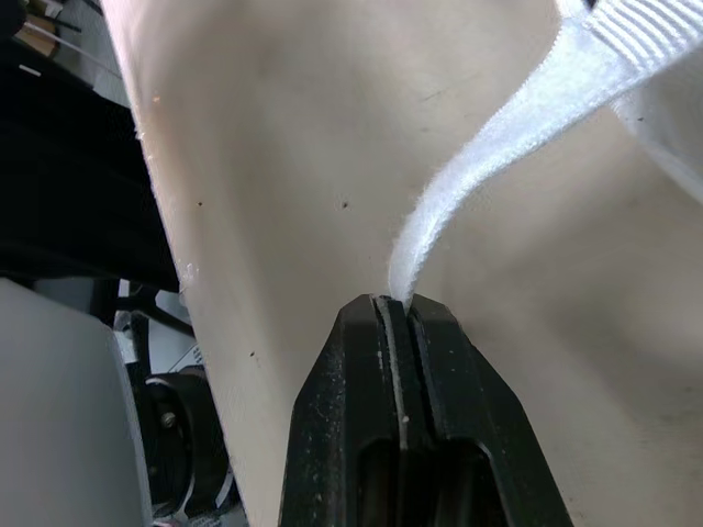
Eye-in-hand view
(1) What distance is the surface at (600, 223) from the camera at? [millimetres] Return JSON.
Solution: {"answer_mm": 88}
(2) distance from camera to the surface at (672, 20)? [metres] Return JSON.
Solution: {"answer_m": 0.061}
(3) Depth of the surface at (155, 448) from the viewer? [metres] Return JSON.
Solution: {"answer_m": 0.246}
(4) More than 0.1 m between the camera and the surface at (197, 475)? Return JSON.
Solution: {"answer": true}
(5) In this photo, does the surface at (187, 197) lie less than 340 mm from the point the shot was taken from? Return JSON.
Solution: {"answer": true}
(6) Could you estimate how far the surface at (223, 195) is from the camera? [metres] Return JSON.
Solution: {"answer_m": 0.173}
